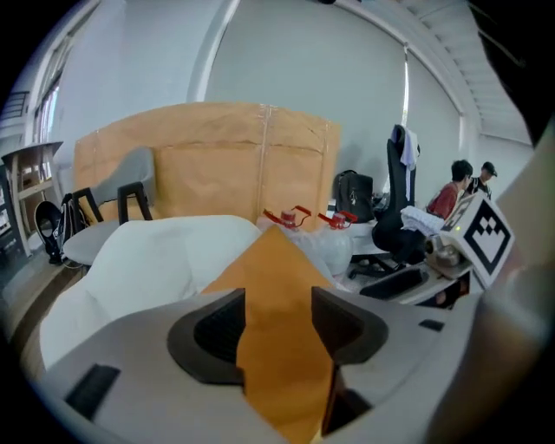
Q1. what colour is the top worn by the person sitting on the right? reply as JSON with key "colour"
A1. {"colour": "red"}

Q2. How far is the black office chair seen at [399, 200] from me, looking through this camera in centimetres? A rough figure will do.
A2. 58 centimeters.

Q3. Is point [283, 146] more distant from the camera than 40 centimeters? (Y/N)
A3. Y.

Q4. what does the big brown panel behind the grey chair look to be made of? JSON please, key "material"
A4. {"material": "cardboard or brown paper"}

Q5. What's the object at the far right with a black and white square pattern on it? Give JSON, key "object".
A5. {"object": "fiducial marker"}

